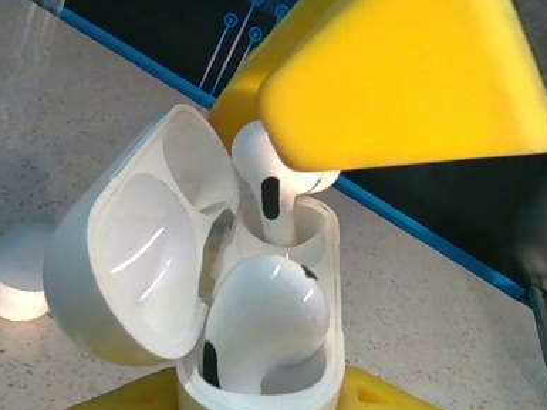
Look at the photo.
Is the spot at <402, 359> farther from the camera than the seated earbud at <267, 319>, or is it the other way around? the spot at <402, 359>
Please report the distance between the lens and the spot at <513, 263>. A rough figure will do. 67 centimeters
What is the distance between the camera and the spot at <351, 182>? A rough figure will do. 70 centimeters
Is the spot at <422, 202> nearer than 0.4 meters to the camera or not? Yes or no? no
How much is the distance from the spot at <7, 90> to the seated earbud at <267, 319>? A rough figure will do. 47 centimeters
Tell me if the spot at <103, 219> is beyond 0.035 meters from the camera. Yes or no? yes
